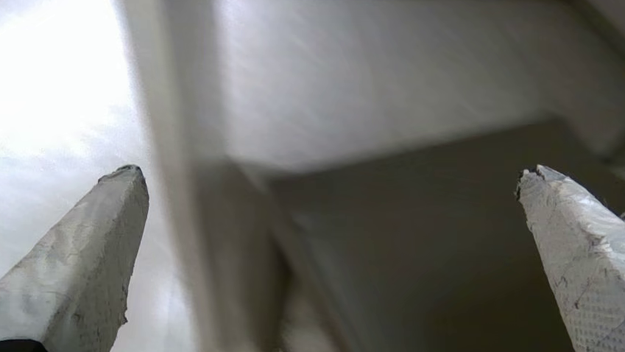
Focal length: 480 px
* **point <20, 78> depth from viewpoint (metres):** 1.571
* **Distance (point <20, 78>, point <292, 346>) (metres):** 1.294
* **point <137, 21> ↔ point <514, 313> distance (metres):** 0.431
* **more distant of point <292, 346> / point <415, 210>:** point <292, 346>
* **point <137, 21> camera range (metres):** 0.439
